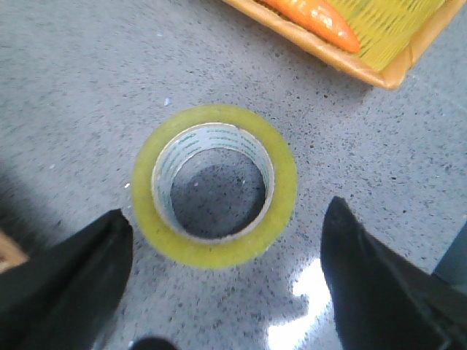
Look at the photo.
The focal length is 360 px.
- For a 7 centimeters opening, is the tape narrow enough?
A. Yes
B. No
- B.
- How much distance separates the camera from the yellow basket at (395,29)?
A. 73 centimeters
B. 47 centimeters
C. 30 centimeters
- C.
